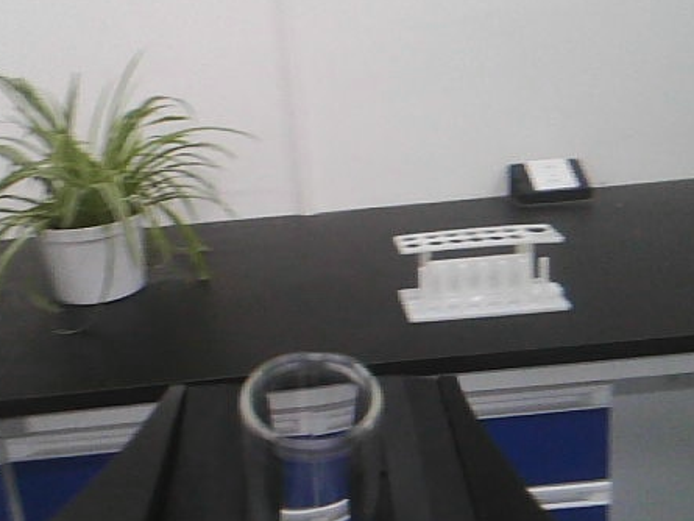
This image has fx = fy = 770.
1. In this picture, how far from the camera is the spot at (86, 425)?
0.95 meters
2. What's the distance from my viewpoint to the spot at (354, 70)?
1.54 meters
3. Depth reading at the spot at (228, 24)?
1.49 meters
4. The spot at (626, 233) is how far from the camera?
1.35 meters
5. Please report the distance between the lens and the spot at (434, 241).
1.07 meters
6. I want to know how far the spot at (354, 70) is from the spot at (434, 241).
0.59 meters
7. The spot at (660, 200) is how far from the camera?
1.54 meters
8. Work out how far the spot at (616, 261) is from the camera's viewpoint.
1.23 meters
